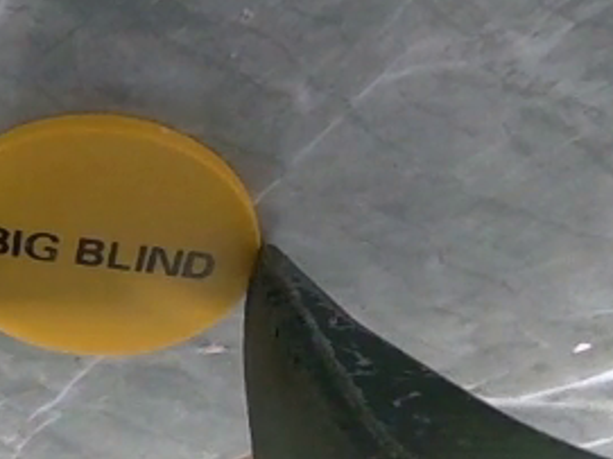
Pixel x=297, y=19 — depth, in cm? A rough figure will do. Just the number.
12
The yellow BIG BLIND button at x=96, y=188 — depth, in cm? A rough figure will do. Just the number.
13
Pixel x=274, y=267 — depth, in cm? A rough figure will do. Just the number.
13
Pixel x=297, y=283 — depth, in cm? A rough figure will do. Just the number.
12
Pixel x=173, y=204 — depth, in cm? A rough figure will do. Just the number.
14
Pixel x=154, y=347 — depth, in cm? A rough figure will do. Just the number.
16
